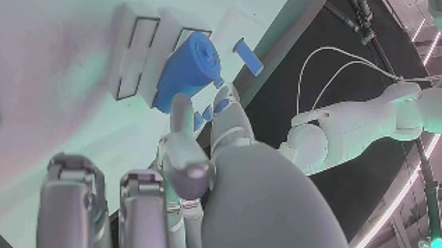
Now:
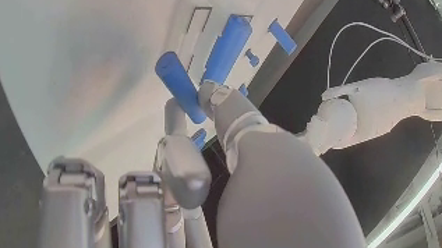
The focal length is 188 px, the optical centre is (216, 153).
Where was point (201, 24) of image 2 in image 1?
[148, 37]
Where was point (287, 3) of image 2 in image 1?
[255, 23]
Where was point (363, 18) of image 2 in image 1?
[333, 43]
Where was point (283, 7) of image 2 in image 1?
[250, 26]
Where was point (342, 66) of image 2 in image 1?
[312, 91]
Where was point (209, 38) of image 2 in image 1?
[160, 54]
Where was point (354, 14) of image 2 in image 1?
[325, 39]
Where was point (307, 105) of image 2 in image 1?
[275, 132]
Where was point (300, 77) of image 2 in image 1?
[270, 101]
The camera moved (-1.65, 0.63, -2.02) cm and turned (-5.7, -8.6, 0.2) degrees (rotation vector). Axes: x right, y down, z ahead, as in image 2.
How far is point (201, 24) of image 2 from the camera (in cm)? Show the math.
In image 1: (148, 37)
Lens distortion: too large to triangulate
Depth ≈ 12.5 cm
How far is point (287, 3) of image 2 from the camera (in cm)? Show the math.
In image 1: (255, 23)
Lens distortion: too large to triangulate
Depth ≈ 23.5 cm
